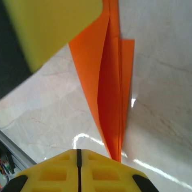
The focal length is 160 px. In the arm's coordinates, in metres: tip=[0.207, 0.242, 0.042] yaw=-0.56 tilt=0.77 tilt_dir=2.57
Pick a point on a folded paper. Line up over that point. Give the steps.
Folded paper: pixel (111, 93)
Where the gripper would land: (111, 131)
Gap right in the image ≈ -0.002 m
Gap up in the image ≈ 0.029 m
Image right, in the arm's axes = (cos(yaw), sin(yaw)) = (cos(-0.56), sin(-0.56)) = (0.847, -0.531)
Image up, in the arm's axes = (-sin(yaw), cos(yaw)) = (0.531, 0.847)
Move = gap right × image right + gap up × image up = -0.002 × (0.847, -0.531) + 0.029 × (0.531, 0.847) = (0.014, 0.026) m
Target = tip + move = (0.207, 0.242) + (0.014, 0.026) = (0.221, 0.268) m
Length of the move = √(0.014² + 0.026²) = 0.030 m
Lined up already (within 0.02 m)? 0.030 ≥ 0.02, so no
